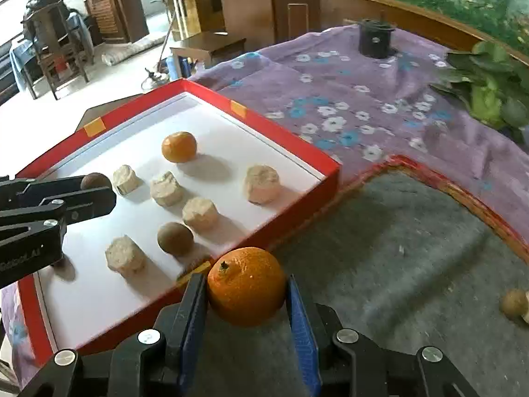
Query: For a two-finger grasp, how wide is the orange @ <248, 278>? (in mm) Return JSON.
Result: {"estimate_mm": 32}
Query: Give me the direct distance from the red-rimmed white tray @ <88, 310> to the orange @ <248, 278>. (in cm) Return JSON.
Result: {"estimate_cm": 15}
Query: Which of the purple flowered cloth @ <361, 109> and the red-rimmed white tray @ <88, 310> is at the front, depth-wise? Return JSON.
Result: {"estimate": "red-rimmed white tray"}
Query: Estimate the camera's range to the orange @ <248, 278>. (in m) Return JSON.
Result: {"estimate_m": 0.11}
